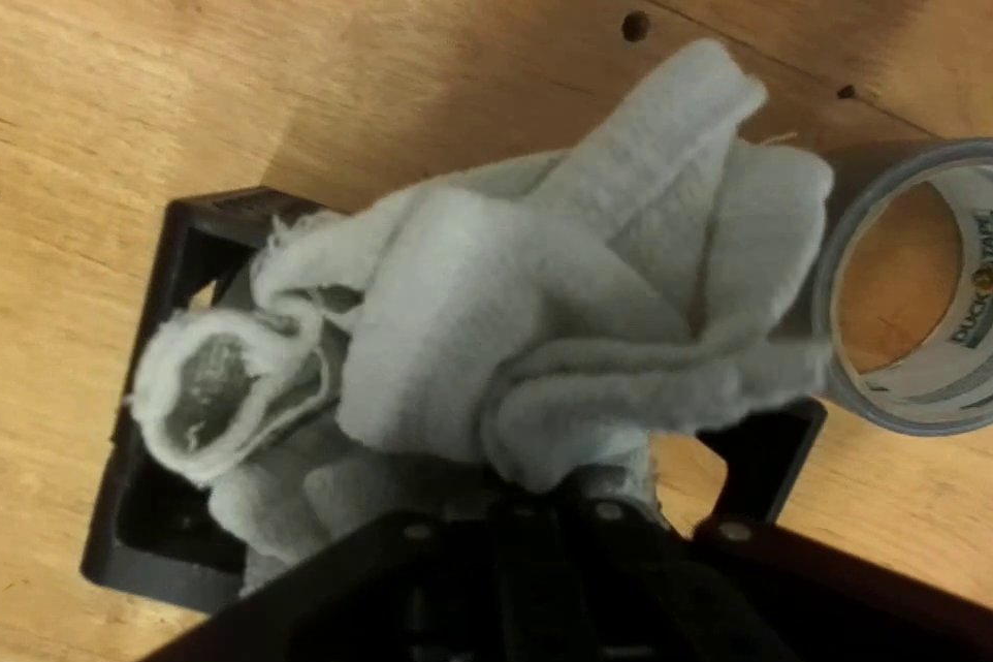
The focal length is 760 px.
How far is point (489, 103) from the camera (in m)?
0.259
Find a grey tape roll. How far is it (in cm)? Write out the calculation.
Location: (966, 378)
Edges: (920, 143), (920, 435)
Size in the image = 435 - 143 = 292 px
Actual size ≈ 9.2 cm
Depth = focal length * actual size / size in the image = 760 * 9.2 / 292 = 23.9 cm
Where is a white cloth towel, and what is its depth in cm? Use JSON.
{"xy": [531, 313], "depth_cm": 13.2}
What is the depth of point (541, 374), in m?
0.133
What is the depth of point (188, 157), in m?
0.261
